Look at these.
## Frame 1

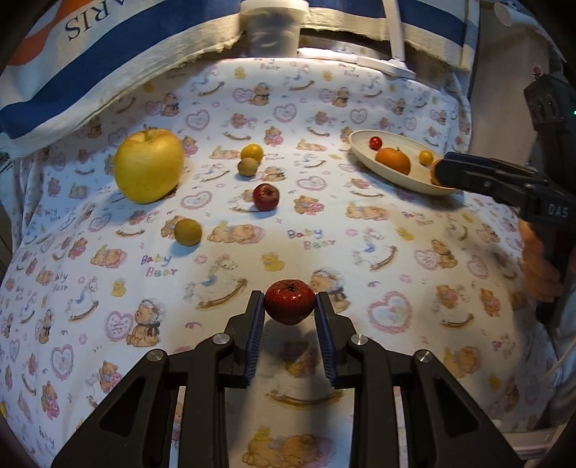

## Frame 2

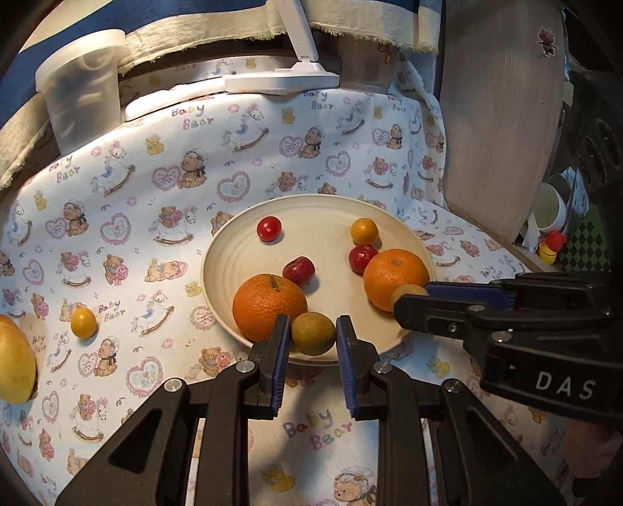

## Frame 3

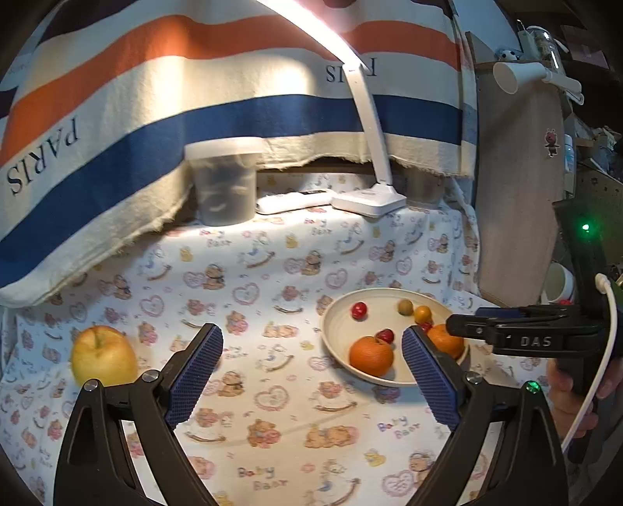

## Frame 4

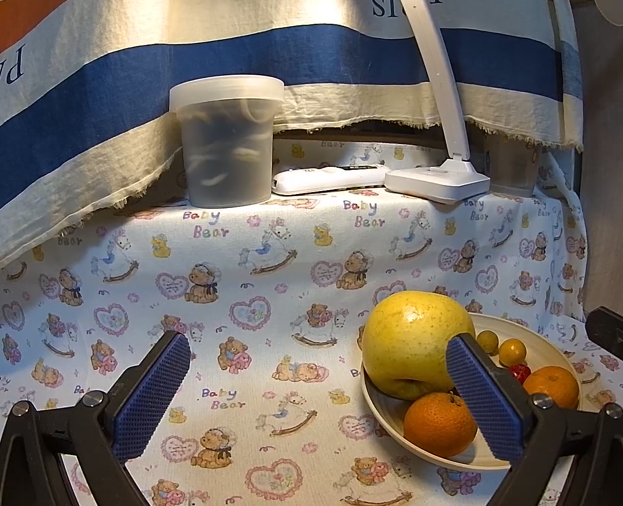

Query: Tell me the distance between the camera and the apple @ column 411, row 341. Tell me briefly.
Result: Around 0.178 m.
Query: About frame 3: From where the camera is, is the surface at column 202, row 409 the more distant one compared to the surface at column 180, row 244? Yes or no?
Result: no
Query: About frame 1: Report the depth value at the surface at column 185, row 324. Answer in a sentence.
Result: I'd estimate 0.128 m.
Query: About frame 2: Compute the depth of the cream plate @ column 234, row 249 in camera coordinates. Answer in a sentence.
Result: It's about 0.216 m away.
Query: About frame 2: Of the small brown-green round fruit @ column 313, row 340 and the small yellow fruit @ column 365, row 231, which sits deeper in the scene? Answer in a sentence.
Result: I'd go with the small yellow fruit.
